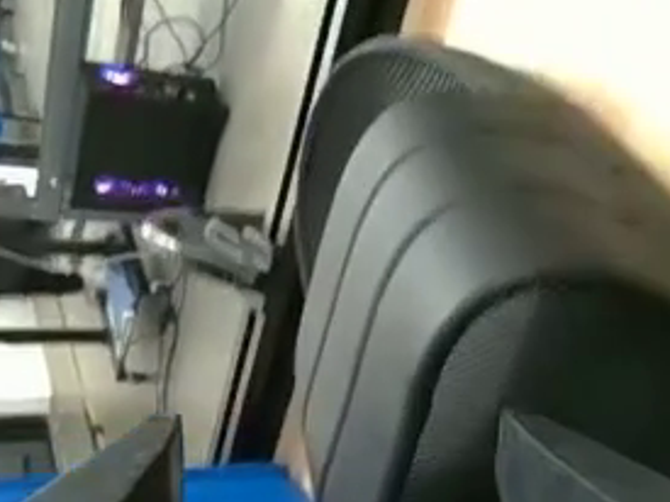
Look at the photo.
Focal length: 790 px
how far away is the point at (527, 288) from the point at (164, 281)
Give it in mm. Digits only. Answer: 3054
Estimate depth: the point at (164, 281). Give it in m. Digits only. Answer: 3.08
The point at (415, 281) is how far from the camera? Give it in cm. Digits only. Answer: 12
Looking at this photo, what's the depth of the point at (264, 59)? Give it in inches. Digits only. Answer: 95
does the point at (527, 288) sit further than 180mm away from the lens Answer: Nope.
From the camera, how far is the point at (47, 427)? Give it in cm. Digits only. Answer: 500
